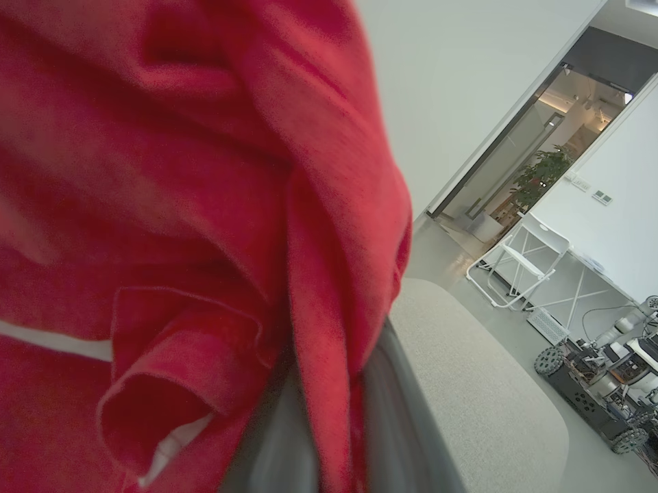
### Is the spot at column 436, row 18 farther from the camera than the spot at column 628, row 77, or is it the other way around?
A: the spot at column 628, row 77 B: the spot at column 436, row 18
A

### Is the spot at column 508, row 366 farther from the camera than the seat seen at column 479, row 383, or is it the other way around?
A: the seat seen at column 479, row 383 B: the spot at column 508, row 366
B

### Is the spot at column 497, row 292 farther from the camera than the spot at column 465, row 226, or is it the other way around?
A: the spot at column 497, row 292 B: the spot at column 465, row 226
B

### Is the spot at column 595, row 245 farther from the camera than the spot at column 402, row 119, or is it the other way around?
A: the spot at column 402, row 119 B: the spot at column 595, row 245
B

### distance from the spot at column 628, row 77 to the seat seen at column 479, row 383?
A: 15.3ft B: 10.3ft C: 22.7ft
A

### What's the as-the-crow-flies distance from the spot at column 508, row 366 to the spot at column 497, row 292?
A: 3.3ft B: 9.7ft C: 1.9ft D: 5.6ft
B

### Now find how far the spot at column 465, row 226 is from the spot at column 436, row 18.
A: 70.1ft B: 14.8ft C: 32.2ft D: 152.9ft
B

